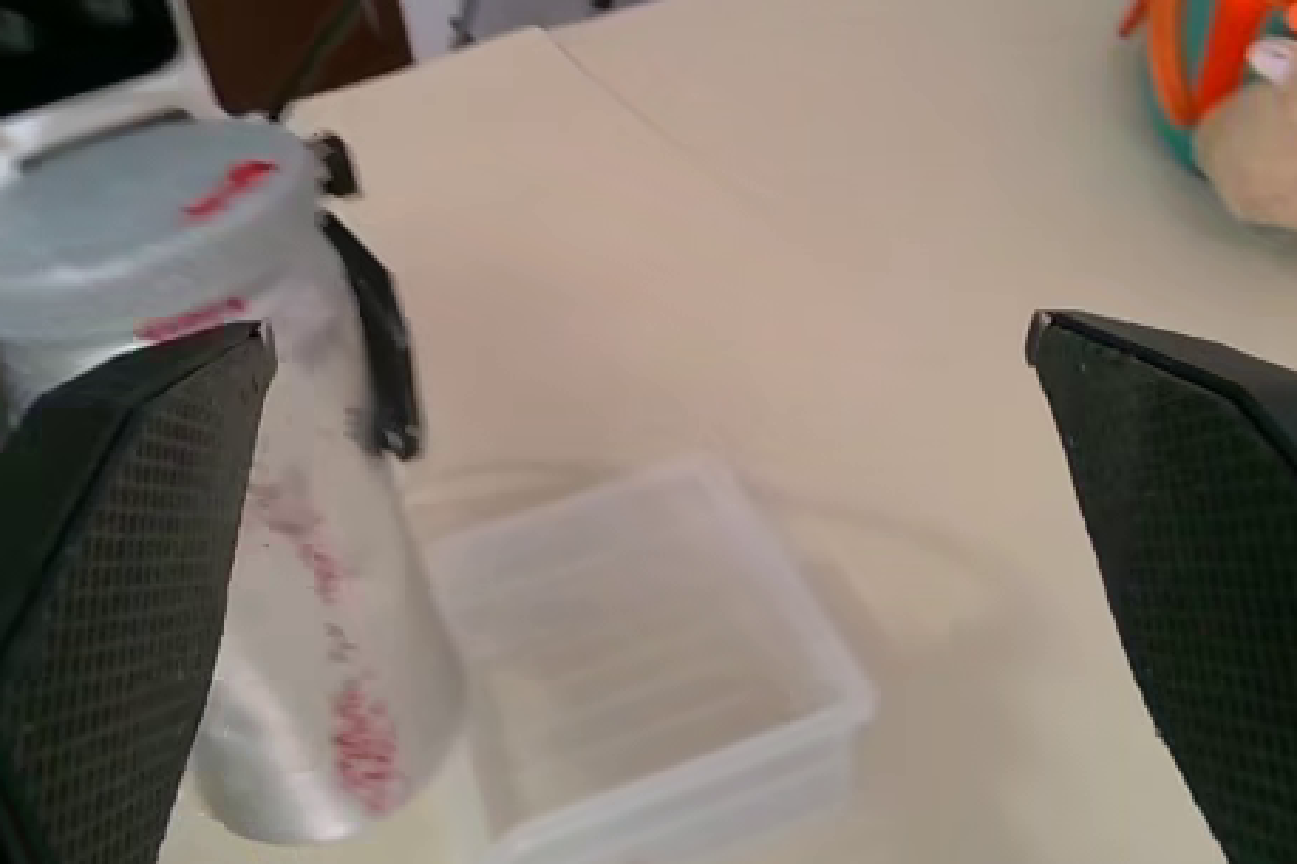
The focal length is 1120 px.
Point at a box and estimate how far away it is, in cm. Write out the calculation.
Position in the image: (649, 684)
Edge pixels: (580, 490), (701, 855)
Apparent span = √((701 − 580)² + (855 − 490)²) = 385 px
Actual span ≈ 10.6 cm
Distance from the camera = focal length × actual span / apparent span = 1120 × 10.6 / 385 = 30.8 cm
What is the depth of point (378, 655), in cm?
19.7
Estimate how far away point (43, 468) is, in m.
0.07
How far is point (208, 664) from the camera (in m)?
0.09
